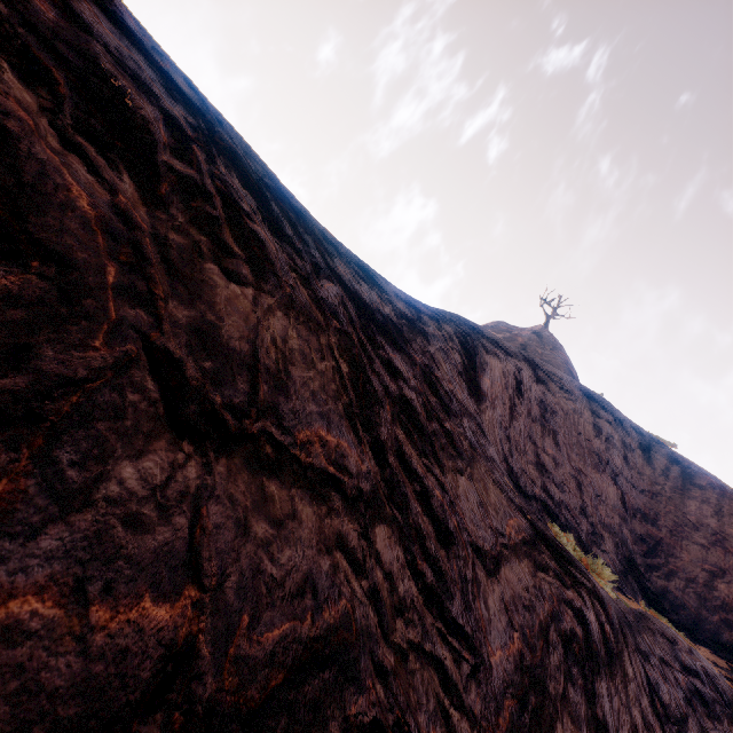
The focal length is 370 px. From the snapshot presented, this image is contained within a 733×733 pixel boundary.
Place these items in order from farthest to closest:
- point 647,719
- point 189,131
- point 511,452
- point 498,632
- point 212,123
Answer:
1. point 511,452
2. point 647,719
3. point 498,632
4. point 212,123
5. point 189,131

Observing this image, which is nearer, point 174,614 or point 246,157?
point 174,614

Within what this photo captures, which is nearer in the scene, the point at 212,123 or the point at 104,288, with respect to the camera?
the point at 104,288

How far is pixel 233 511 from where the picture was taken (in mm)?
1245

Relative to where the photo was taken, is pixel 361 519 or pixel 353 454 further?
pixel 353 454

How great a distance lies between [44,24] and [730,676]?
1368 cm

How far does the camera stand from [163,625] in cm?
91

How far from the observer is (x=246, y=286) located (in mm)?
1943

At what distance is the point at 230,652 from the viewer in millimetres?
1023

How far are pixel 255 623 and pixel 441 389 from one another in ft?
13.3

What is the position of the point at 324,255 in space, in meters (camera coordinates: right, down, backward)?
(-0.41, -1.08, -3.57)

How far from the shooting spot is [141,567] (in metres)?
0.93

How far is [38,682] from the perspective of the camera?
0.70 metres

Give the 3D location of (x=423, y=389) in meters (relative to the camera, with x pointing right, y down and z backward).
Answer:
(0.65, 0.27, -4.21)

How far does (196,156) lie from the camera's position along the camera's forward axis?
2090mm

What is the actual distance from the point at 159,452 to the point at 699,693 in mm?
9175

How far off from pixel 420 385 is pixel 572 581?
8.94 feet

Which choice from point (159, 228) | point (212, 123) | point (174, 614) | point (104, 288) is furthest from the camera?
point (212, 123)

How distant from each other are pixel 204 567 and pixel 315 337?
1.60m

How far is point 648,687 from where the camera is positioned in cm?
493

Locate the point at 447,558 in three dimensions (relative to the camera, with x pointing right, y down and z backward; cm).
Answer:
(61, 145, -276)

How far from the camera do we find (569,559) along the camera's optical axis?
4.56 metres

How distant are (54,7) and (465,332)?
301 inches
